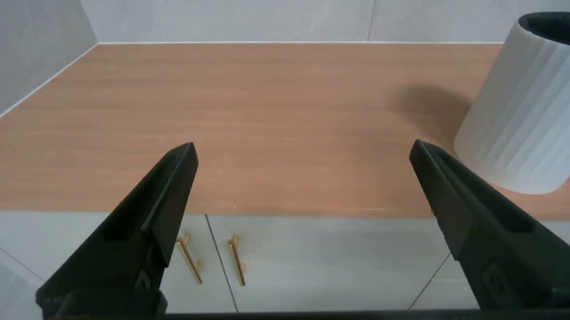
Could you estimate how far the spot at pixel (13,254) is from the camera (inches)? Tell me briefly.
Estimated at 21.4 inches.

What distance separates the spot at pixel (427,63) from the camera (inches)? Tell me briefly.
Estimated at 29.4 inches.

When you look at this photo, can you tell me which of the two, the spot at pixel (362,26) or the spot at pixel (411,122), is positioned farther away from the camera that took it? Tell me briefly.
Looks like the spot at pixel (362,26).

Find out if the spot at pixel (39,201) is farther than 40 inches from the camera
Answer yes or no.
No.

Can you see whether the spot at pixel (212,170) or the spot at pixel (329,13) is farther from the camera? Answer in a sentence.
The spot at pixel (329,13) is more distant.

